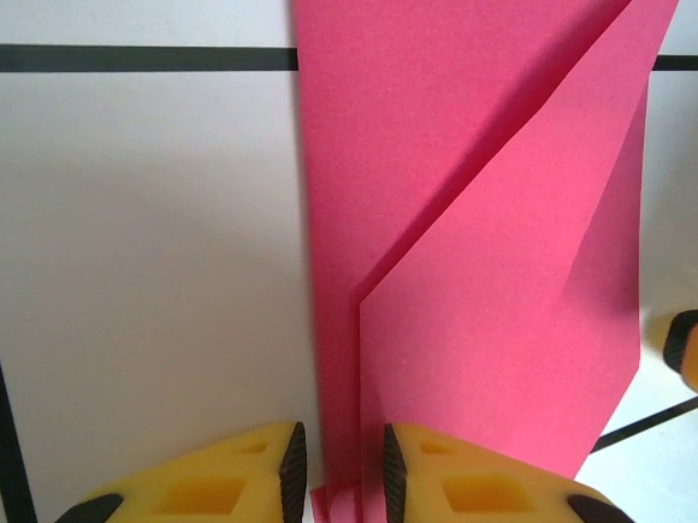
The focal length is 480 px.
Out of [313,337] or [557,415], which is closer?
[313,337]

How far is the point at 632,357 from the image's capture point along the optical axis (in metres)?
0.133

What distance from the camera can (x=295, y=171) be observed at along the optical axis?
0.089 meters

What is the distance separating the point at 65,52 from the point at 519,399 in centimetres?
11.6

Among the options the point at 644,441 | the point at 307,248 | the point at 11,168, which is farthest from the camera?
the point at 644,441

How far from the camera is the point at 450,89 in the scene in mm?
100

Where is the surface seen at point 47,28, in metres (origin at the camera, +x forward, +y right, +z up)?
(0.071, -0.045, 0.035)

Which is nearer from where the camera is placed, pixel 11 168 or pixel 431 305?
pixel 11 168

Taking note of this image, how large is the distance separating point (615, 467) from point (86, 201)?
5.93 inches

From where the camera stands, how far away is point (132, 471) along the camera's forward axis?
0.082 meters

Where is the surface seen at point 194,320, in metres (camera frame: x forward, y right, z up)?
(0.084, -0.028, -0.011)

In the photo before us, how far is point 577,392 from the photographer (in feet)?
0.410

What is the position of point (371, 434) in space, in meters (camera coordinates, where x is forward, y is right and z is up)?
(0.099, 0.005, -0.036)

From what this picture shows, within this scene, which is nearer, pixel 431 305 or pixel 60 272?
pixel 60 272

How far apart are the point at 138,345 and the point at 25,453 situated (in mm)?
24

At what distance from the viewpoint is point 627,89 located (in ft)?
0.395

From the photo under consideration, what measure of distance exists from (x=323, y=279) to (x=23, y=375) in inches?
2.07

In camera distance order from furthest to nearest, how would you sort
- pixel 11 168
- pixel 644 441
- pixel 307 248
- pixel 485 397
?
pixel 644 441
pixel 485 397
pixel 307 248
pixel 11 168

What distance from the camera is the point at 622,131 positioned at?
4.79 inches

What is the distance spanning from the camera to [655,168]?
0.130 metres

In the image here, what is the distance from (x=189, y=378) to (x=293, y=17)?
6.8cm

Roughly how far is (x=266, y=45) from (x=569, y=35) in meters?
0.073

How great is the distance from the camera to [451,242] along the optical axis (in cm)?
10.4
